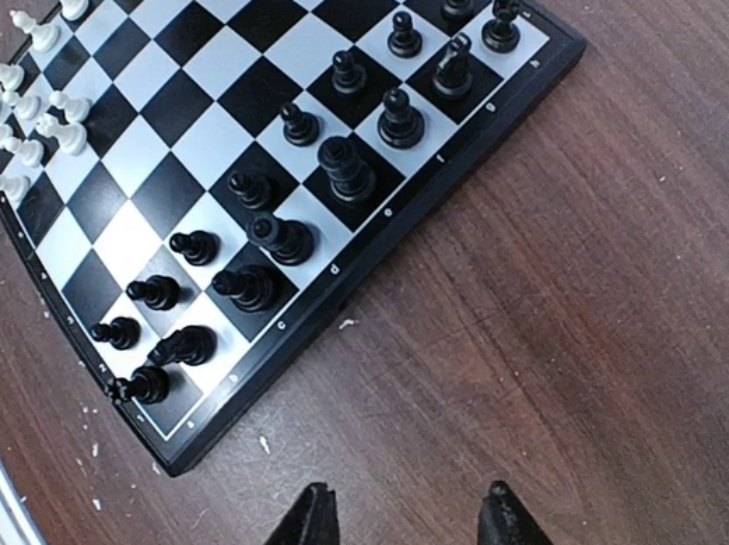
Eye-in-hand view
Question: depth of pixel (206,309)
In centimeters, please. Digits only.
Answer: 19.8

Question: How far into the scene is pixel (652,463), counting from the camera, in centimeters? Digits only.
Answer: 17.8

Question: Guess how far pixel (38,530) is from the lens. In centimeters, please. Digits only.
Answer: 22.3

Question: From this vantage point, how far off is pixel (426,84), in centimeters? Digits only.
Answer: 19.4

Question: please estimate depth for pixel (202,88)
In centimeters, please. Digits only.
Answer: 21.0

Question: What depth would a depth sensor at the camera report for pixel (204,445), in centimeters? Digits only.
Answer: 19.6

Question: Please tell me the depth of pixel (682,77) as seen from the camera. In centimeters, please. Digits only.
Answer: 19.2

